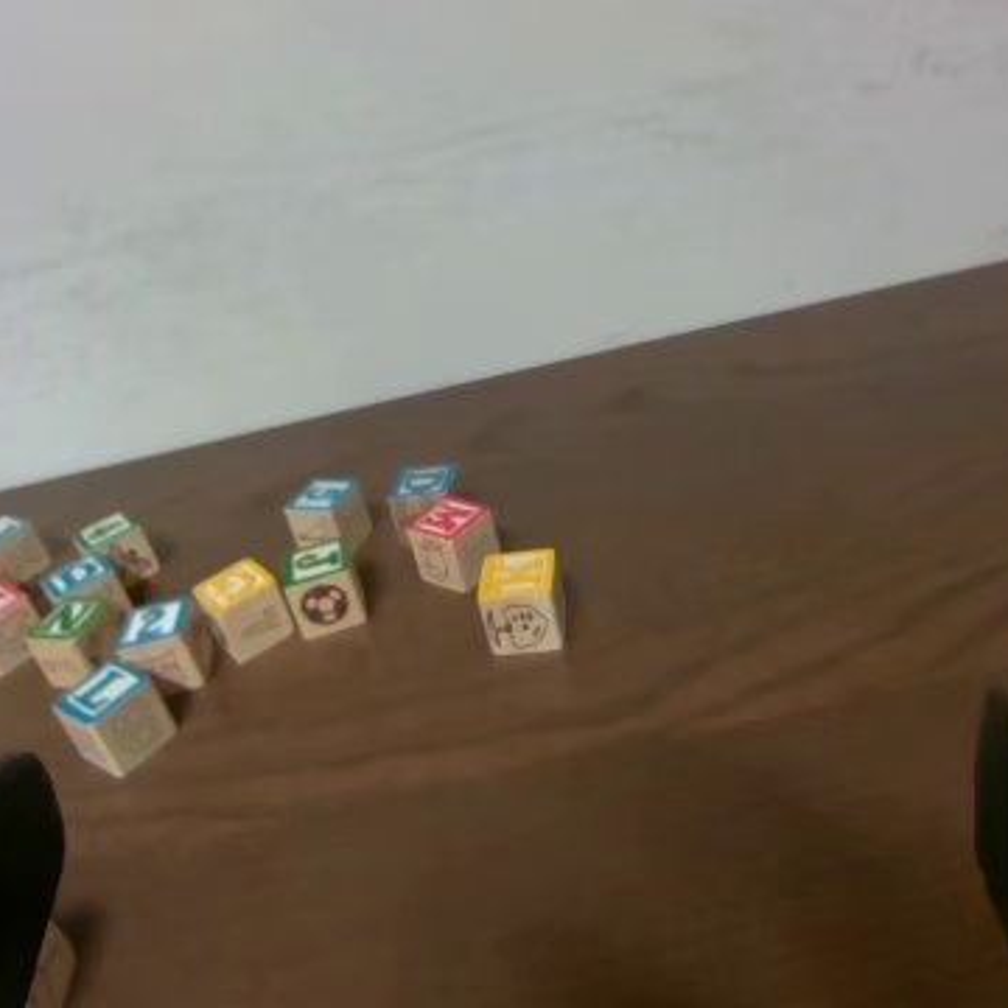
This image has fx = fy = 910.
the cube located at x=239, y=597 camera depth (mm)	396
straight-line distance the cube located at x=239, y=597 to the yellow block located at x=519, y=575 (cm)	12.5
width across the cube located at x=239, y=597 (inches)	1.3
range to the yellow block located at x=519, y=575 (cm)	36.7
